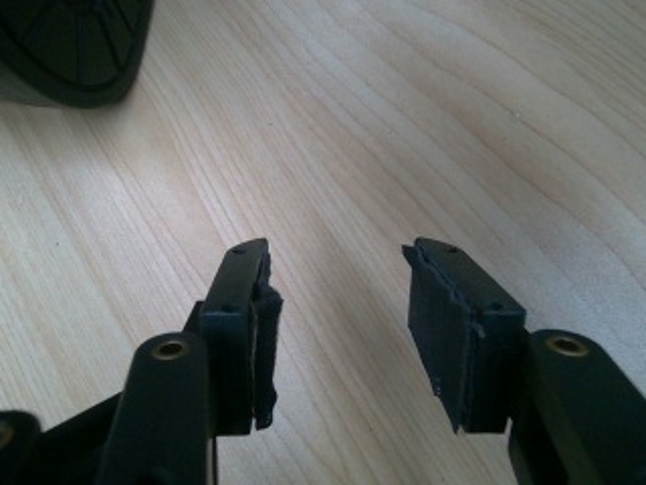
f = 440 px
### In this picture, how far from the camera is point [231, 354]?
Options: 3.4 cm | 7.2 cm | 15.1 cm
7.2 cm

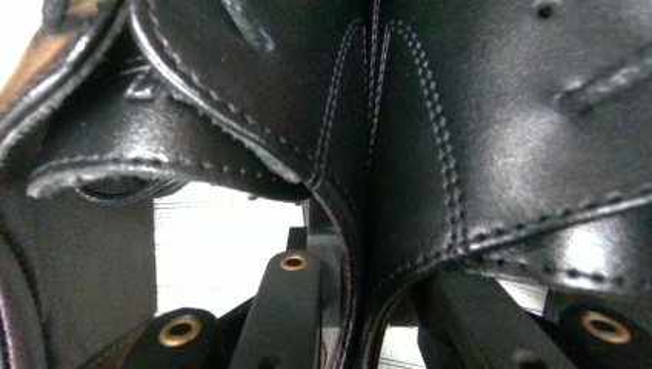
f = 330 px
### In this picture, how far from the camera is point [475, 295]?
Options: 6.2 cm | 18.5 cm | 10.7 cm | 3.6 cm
6.2 cm

